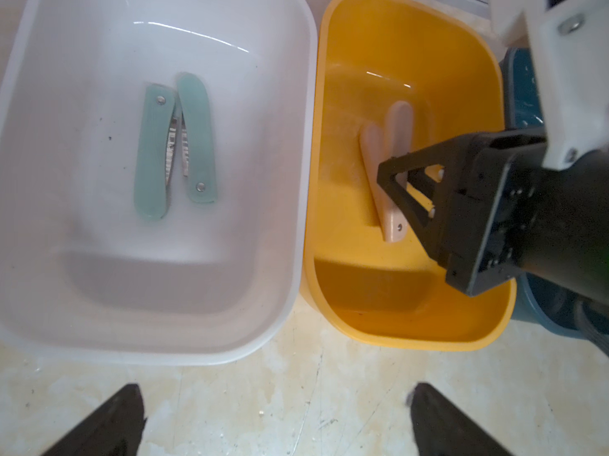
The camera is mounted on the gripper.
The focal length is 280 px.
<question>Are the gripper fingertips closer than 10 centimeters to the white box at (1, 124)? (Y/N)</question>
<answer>N.</answer>
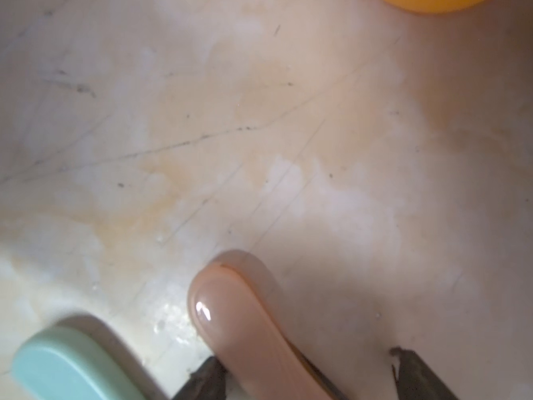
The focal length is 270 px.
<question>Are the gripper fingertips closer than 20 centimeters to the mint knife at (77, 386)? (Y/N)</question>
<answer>Y.</answer>
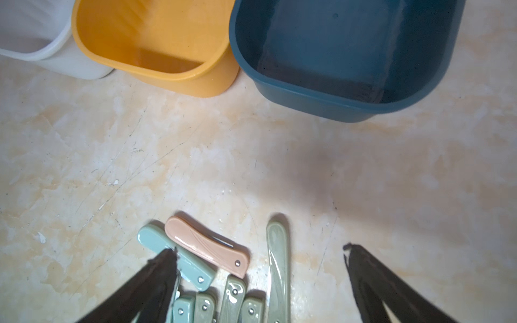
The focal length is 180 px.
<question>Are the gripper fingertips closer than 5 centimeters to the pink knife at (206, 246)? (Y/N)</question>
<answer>N.</answer>
